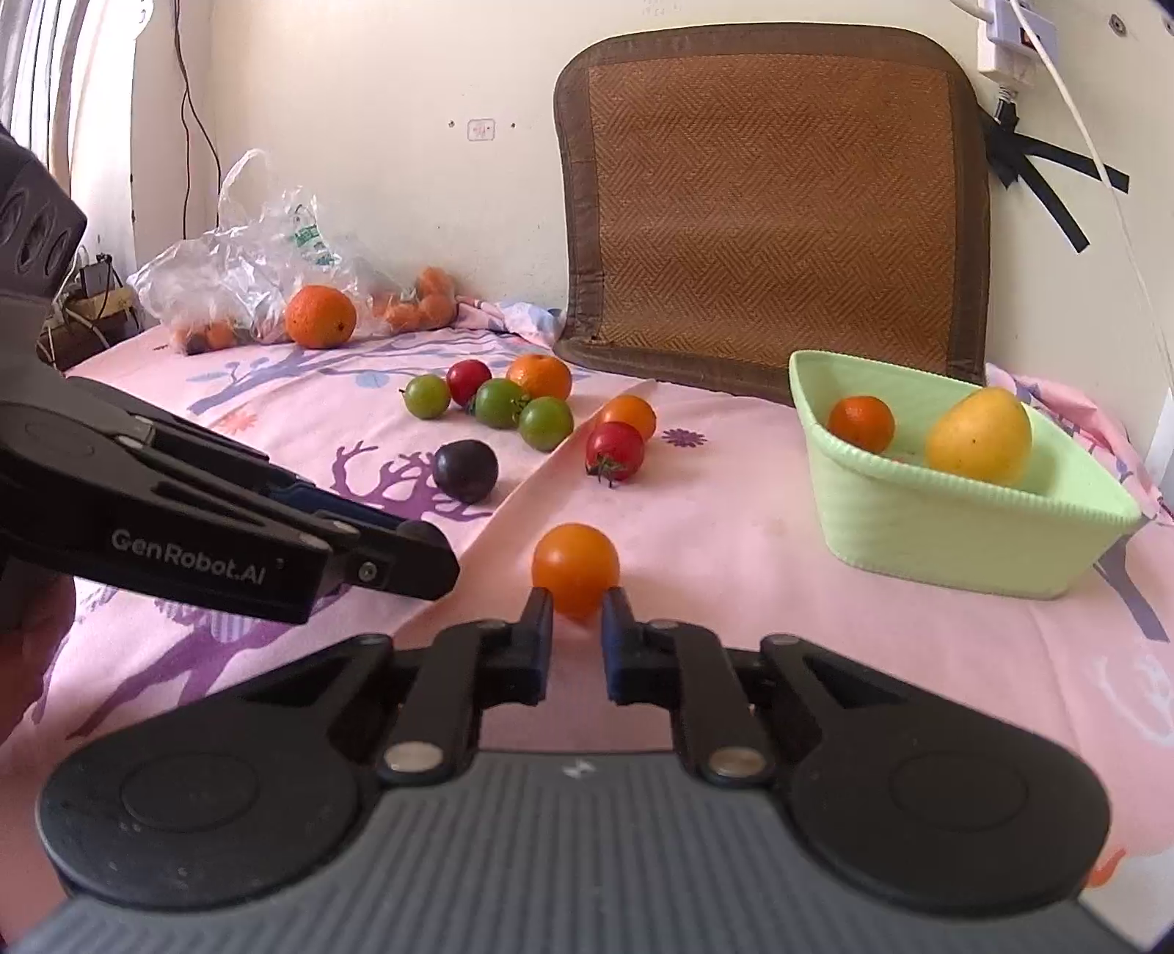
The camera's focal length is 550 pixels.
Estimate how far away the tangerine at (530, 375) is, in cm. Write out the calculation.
True size ≈ 4.1 cm
Edge pixels: (505, 374), (571, 379)
Size in pixels = √((571 − 505)² + (379 − 374)²) = 66 px
Distance from the camera = focal length × true size / size in pixels = 550 × 4.1 / 66 = 34.2 cm
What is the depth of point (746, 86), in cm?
36.5
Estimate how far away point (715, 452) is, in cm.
29.6
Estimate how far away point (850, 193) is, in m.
0.371
